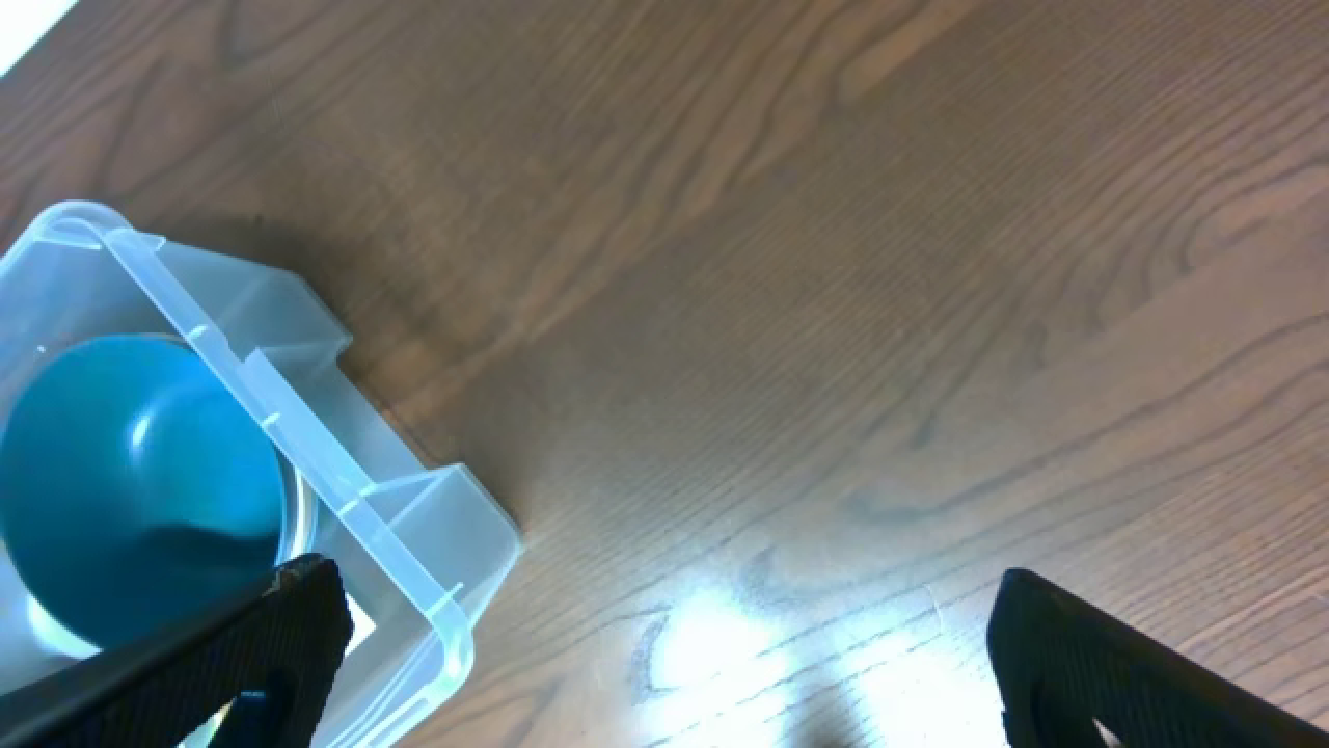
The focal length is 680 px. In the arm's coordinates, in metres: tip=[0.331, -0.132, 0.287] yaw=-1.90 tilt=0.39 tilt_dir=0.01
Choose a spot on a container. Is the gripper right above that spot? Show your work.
Container: pixel (98, 279)
Going straight down, the gripper lands at: (731, 403)
Offset right in the picture ≈ -0.304 m
Offset up in the picture ≈ 0.064 m
Picture right, in the arm's axes = (cos(yaw), sin(yaw)) = (cos(-1.90), sin(-1.90)) = (-0.323, -0.946)
Picture up, in the arm's axes = (-sin(yaw), cos(yaw)) = (0.946, -0.323)
Move = offset right * picture right + offset up * picture up = -0.304 * (-0.323, -0.946) + 0.064 * (0.946, -0.323) = (0.159, 0.267) m
Target = tip + move = (0.331, -0.132) + (0.159, 0.267) = (0.490, 0.135) m
Length of the move = sqrt(0.159^2 + 0.267^2) = 0.311 m
Lined up (within 0.02 m)? 0.311 >= 0.02, so no
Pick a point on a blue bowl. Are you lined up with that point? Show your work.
Blue bowl: pixel (140, 468)
Going straight down, the gripper lands at: (731, 403)
Offset right in the picture ≈ -0.355 m
Offset up in the picture ≈ -0.044 m
Picture right, in the arm's axes = (cos(yaw), sin(yaw)) = (cos(-1.90), sin(-1.90)) = (-0.323, -0.946)
Picture up, in the arm's axes = (-sin(yaw), cos(yaw)) = (0.946, -0.323)
Move = offset right * picture right + offset up * picture up = -0.355 * (-0.323, -0.946) + (-0.044) * (0.946, -0.323) = (0.073, 0.350) m
Target = tip + move = (0.331, -0.132) + (0.073, 0.350) = (0.404, 0.218) m
Length of the move = sqrt(0.073^2 + 0.350^2) = 0.358 m
Lined up (within 0.02 m)? 0.358 >= 0.02, so no
